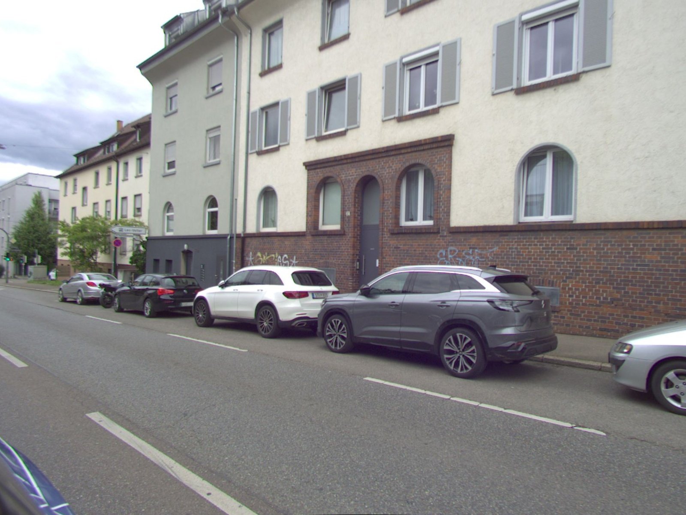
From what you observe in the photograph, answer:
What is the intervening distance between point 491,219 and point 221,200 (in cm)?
1274

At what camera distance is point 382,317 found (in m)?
7.23

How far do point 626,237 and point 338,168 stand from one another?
8575 mm

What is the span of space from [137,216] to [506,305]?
108 feet

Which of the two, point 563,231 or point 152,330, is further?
point 152,330

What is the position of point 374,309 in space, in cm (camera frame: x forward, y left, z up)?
(736, -54, -87)

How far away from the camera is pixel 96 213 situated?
4017 centimetres

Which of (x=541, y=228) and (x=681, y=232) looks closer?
(x=681, y=232)

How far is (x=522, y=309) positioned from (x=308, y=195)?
409 inches

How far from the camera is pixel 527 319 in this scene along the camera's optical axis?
575 cm

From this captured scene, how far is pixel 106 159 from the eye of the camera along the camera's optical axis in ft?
126

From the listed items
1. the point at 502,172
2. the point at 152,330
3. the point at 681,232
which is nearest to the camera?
the point at 681,232

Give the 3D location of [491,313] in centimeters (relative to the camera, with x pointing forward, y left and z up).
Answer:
(577, -204, -75)

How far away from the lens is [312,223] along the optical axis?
1475cm

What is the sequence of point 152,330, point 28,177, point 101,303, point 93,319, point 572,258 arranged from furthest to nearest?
1. point 28,177
2. point 101,303
3. point 93,319
4. point 152,330
5. point 572,258

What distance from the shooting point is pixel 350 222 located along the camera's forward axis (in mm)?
13645

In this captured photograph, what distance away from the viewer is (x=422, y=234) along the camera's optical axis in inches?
460

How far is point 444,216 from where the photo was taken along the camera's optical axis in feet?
36.9

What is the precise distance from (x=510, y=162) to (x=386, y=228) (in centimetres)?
397

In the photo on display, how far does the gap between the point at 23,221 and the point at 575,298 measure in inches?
2796

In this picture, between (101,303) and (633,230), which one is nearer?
(633,230)

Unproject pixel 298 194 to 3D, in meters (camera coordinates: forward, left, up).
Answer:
(15.52, 1.58, 2.21)

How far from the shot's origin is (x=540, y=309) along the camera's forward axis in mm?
5941
